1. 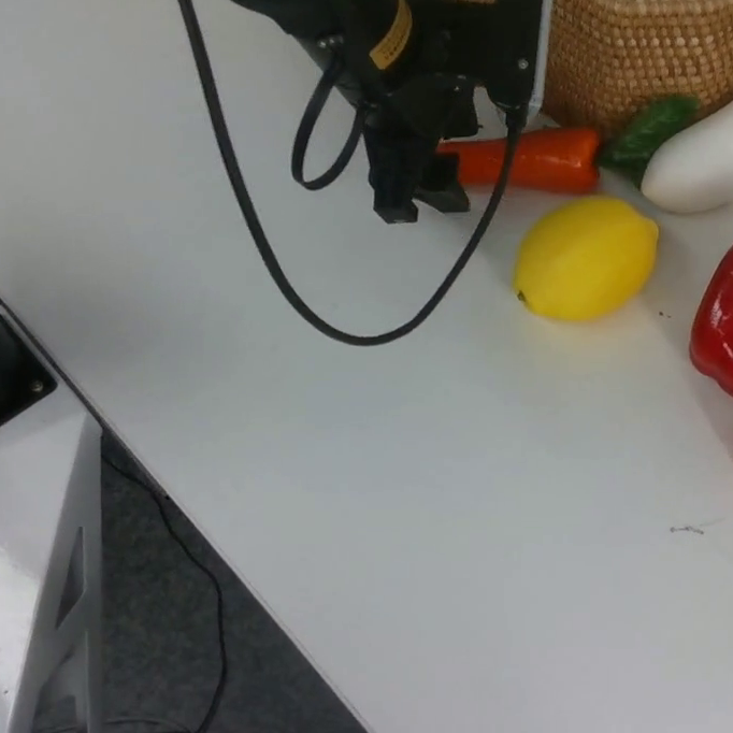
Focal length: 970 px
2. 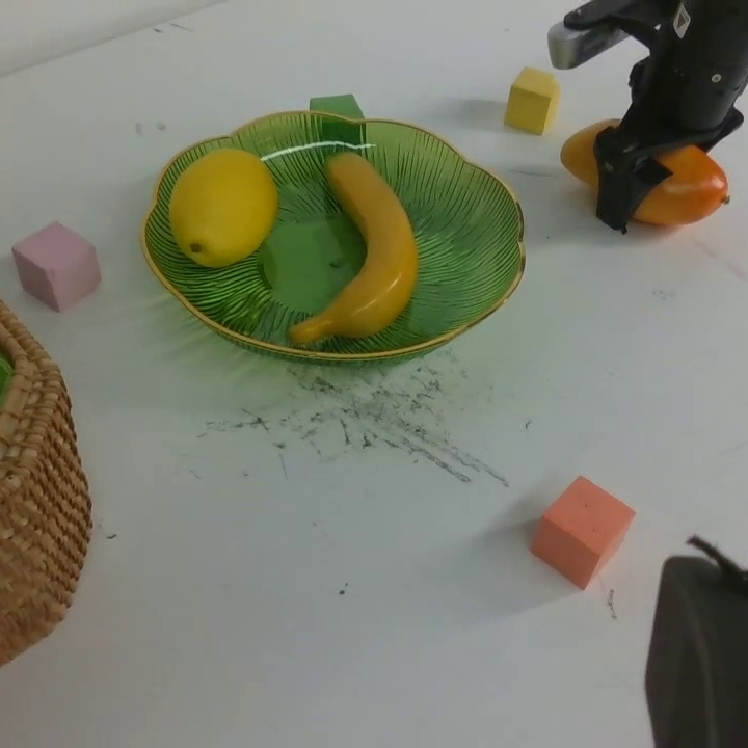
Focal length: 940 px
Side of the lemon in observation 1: right.
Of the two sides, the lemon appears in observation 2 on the left.
